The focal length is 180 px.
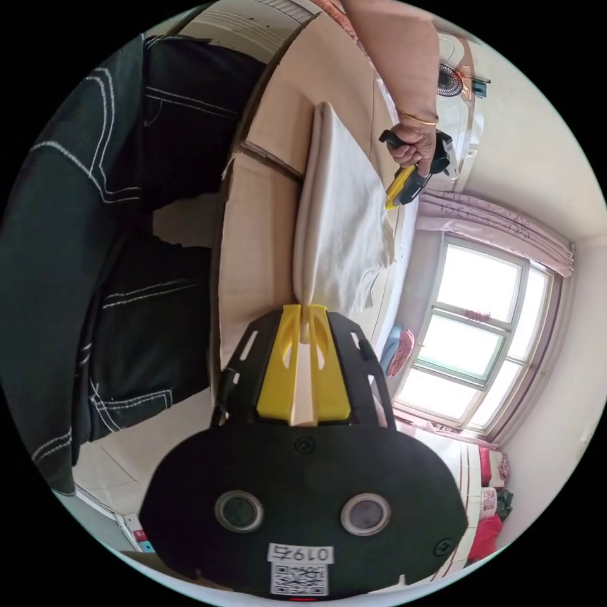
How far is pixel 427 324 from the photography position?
3235mm

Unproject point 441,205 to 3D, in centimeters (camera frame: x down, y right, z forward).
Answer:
(-199.0, 262.9, 240.7)

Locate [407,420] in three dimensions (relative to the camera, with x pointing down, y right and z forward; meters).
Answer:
(2.567, 2.402, 3.208)

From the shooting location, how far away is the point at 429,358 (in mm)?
3398

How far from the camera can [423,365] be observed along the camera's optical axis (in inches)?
135.26

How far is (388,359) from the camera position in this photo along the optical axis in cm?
294.5

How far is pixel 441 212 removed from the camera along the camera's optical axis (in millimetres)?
2462

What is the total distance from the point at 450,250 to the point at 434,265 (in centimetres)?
66.4

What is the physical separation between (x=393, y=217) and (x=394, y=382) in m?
3.82

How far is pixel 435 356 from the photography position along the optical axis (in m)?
3.32

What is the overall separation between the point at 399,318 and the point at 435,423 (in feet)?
8.79

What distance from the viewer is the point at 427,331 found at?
131.00 inches

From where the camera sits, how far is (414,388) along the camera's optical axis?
11.615 ft

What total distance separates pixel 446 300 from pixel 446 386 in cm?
204.3

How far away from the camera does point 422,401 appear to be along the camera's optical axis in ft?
11.30

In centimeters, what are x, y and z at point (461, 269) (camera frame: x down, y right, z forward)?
(-87.8, 336.5, 282.8)
